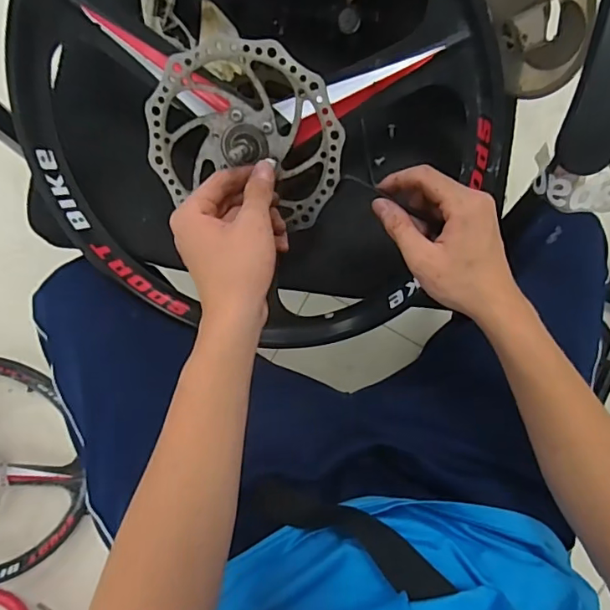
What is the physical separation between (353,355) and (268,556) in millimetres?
535

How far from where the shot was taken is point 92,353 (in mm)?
496

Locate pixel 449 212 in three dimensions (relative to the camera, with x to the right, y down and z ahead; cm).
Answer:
(10.6, -6.5, 34.6)

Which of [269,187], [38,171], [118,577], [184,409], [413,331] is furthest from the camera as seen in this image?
[413,331]

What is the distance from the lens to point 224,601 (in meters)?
0.399

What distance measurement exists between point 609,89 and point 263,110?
24.4 cm

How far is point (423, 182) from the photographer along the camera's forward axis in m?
0.356

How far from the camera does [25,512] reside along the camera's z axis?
3.367ft

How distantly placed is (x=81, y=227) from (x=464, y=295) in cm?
37.2

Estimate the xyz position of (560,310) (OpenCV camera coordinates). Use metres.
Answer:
(0.275, 0.006, 0.500)

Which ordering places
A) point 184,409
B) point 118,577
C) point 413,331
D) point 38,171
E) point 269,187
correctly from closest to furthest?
point 118,577
point 184,409
point 269,187
point 38,171
point 413,331

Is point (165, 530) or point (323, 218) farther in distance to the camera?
point (323, 218)

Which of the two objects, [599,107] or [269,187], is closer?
[599,107]

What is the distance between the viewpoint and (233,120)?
39.9 cm

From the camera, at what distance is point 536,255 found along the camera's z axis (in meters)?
0.504

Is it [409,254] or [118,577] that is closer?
[118,577]

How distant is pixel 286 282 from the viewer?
50.8cm

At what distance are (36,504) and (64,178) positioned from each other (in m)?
0.787

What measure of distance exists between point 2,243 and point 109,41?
737mm

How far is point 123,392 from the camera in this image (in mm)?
483

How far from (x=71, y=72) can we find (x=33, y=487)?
815mm

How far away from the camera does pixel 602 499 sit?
330 mm

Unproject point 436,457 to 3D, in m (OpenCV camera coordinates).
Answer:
(0.125, 0.143, 0.445)
